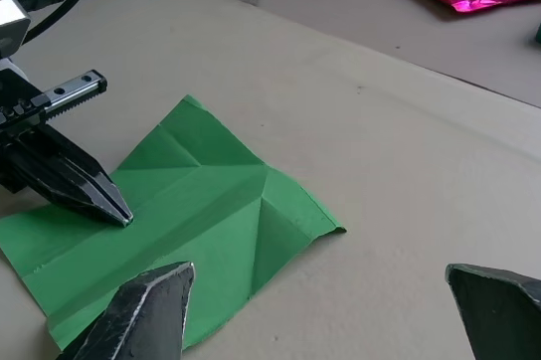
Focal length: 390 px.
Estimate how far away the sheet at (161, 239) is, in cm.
20.7
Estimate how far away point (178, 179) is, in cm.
24.4
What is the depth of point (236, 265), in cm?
19.2
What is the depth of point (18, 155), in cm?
20.8
